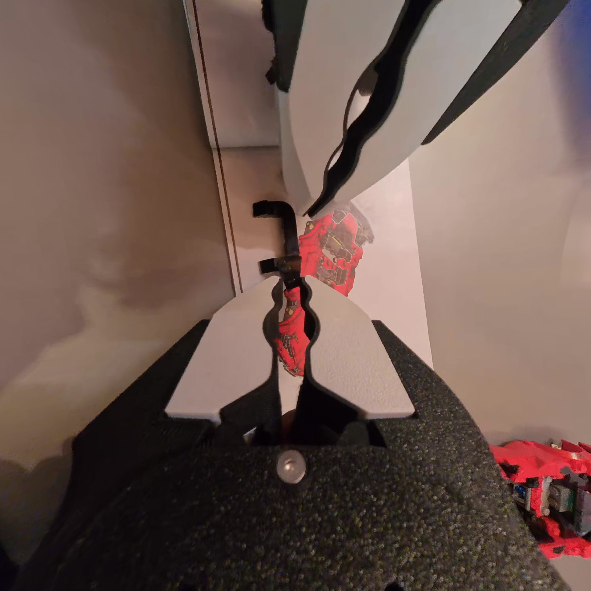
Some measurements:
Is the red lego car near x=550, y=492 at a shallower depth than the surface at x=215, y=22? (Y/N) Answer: N.
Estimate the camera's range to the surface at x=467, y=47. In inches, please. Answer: Depth: 3.1 inches.
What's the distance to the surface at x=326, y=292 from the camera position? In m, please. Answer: Estimated at 0.111 meters.
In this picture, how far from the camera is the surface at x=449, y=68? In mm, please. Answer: The surface at x=449, y=68 sits about 82 millimeters away.
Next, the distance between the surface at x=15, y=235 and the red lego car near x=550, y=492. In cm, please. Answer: Straight line: 37.6 centimeters.
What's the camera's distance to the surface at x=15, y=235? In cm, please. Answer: About 13.1 centimeters from the camera.
